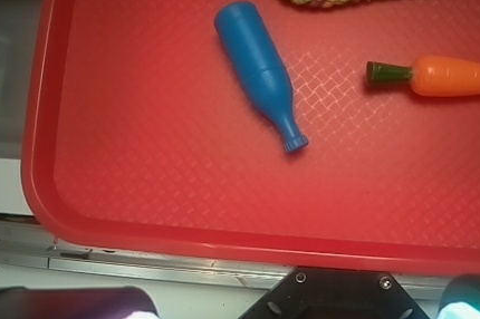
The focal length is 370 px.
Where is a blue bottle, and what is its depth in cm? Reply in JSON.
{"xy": [239, 26], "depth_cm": 24.8}
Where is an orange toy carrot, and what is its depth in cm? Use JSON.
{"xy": [433, 76], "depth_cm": 25.9}
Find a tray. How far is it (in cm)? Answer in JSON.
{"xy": [150, 156], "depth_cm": 27.9}
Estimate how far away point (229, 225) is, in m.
0.275
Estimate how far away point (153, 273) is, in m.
0.275
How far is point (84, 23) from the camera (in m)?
0.285
